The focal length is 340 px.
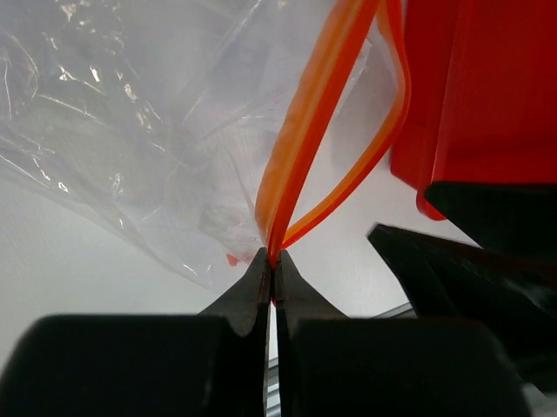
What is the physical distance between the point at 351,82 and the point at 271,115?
0.075 metres

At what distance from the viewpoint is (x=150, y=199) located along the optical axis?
272 millimetres

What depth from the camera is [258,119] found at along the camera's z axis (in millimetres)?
274

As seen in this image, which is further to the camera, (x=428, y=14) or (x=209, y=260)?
(x=209, y=260)

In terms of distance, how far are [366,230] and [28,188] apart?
30.2 cm

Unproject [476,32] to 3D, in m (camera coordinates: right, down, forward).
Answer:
(0.178, -0.163, 0.304)

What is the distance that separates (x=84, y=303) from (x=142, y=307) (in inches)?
1.88

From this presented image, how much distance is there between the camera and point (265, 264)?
0.121 meters

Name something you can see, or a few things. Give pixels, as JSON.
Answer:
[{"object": "zipper", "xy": [306, 130]}]

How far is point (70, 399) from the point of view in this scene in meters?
0.029

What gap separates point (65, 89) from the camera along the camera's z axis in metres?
0.227

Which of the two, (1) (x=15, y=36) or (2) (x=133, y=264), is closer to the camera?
(1) (x=15, y=36)

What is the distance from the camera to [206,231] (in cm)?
29.8

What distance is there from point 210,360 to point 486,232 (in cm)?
21.0

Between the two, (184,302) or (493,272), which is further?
(184,302)

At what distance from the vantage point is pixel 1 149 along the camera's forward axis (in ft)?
0.752

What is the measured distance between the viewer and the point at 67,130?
0.237m

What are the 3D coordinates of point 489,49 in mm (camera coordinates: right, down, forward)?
(197, -153, 316)
